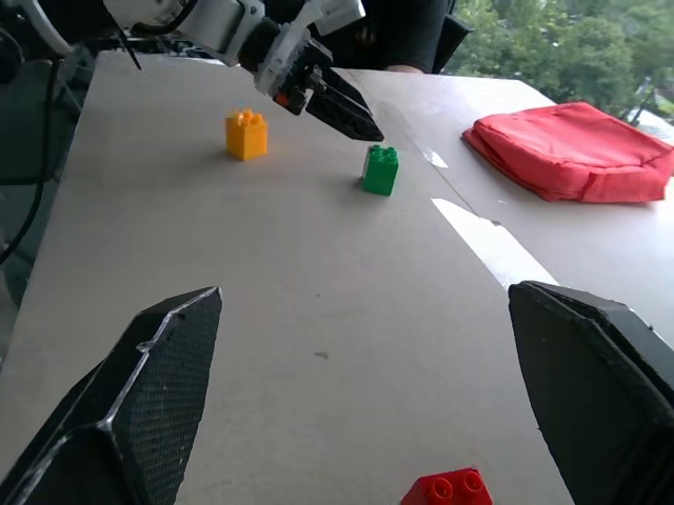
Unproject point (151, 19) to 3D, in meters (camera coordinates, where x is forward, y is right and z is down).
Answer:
(0.327, -0.145, -0.187)

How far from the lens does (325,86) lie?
37.7 cm

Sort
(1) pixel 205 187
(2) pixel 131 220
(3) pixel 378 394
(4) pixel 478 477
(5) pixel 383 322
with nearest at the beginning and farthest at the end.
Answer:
(4) pixel 478 477 → (3) pixel 378 394 → (5) pixel 383 322 → (2) pixel 131 220 → (1) pixel 205 187

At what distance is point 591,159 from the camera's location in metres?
0.480

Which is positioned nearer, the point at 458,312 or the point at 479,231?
the point at 458,312

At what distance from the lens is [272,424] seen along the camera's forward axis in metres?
0.224

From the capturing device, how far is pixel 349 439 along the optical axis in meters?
0.223

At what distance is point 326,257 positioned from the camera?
0.333 m

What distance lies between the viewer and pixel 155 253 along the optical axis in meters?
0.311

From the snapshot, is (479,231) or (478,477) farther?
(479,231)

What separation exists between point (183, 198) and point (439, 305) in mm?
236

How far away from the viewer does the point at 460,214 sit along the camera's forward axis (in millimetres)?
408

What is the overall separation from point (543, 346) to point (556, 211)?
41.0cm

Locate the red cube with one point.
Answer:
[444,490]

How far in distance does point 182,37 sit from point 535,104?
23.97 inches

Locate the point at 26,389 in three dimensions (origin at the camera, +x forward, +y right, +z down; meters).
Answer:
(0.218, -0.163, 0.074)

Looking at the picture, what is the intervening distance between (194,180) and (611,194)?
444mm

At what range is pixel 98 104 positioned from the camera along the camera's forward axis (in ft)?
1.582
